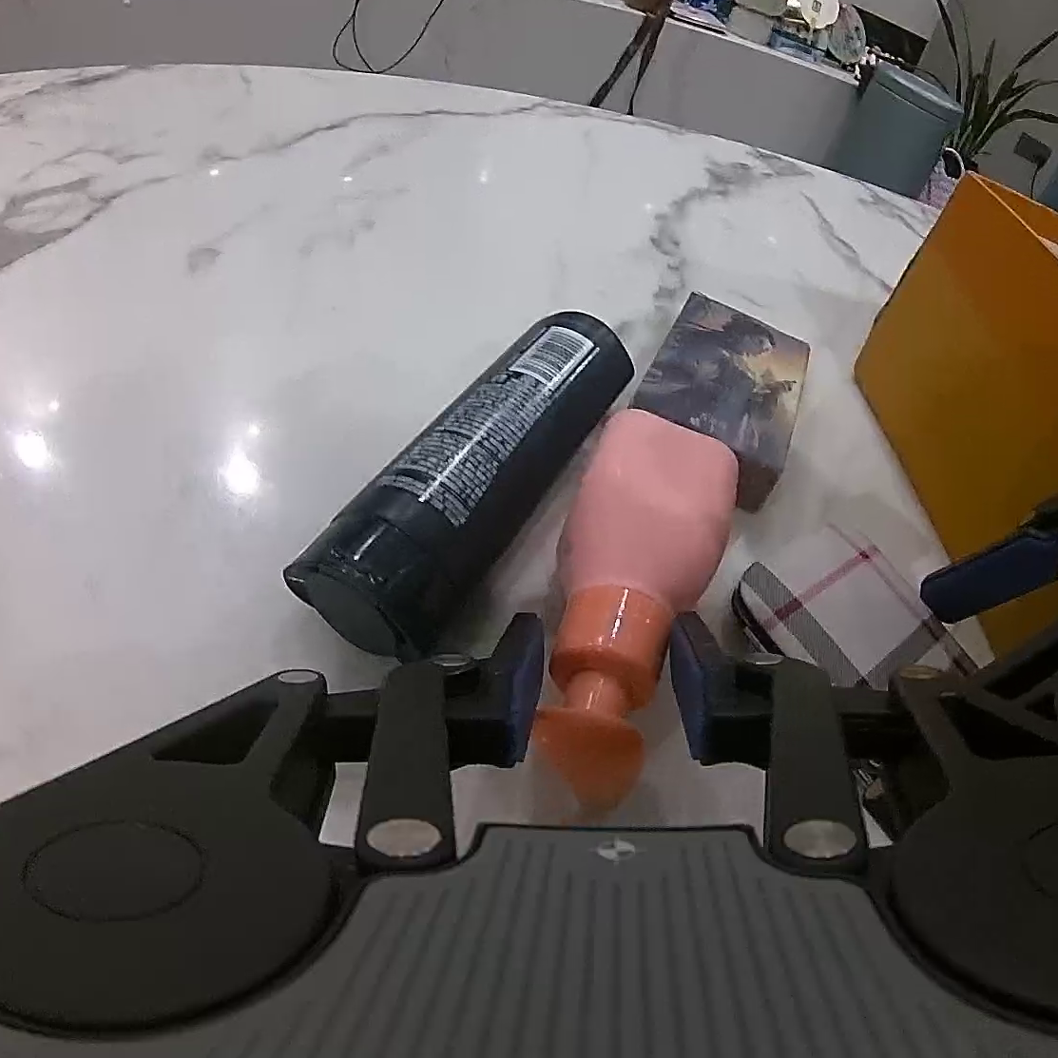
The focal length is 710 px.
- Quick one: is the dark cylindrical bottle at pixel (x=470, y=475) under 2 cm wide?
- No.
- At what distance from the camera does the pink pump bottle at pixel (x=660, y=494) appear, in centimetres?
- Approx. 16.8 cm.
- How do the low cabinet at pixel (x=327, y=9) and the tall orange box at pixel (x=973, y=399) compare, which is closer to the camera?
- The tall orange box.
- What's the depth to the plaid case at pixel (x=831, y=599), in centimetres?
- Approx. 19.8 cm.
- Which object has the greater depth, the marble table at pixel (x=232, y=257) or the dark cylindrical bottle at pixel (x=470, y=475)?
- The marble table.
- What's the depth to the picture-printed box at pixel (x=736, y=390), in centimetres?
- Approx. 25.0 cm.
